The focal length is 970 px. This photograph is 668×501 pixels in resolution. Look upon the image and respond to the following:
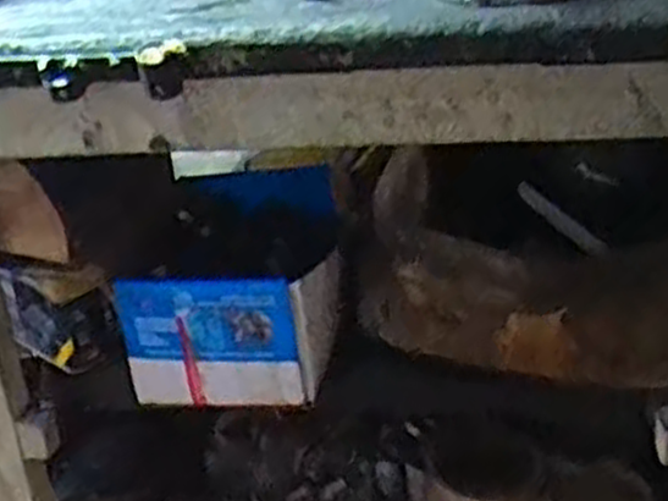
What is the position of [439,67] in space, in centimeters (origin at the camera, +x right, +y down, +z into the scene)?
(8.4, -14.5, 76.7)

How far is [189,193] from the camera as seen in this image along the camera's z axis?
1.129 meters

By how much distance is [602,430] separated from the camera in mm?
1027

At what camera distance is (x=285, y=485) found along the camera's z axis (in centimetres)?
104.4

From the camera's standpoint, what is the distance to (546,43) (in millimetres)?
733

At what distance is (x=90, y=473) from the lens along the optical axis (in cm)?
119.1

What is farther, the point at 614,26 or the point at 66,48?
the point at 66,48

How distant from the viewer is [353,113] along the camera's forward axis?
807 mm

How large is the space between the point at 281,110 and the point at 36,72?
7.79 inches

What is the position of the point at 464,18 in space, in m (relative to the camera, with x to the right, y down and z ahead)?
(0.101, -0.179, 0.743)

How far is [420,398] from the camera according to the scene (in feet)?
4.045

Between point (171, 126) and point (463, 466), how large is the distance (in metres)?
0.625

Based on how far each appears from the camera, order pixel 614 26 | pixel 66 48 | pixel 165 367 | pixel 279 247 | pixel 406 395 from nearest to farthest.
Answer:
pixel 614 26 < pixel 66 48 < pixel 165 367 < pixel 279 247 < pixel 406 395

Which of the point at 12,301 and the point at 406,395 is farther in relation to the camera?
the point at 406,395

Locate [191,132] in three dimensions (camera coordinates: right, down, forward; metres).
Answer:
(-0.120, -0.100, 0.825)

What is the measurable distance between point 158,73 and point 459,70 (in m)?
0.237

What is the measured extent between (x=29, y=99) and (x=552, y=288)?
1.713 feet

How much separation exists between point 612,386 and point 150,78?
1.747ft

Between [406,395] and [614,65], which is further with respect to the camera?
[406,395]

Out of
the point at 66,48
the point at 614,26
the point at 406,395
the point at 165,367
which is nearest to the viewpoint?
the point at 614,26

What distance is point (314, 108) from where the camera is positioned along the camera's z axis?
812 millimetres

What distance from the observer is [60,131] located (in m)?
0.851

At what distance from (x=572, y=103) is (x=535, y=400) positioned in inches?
17.04
